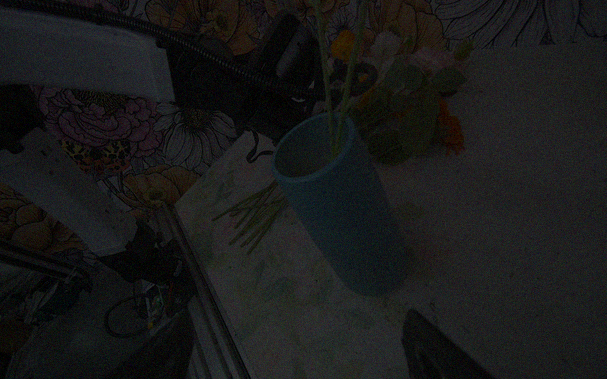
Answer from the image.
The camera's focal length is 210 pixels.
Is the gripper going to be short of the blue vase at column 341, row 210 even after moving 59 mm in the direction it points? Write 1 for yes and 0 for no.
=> 1
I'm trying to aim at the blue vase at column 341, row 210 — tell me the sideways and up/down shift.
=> Adjust 35 mm right and 9 mm up.
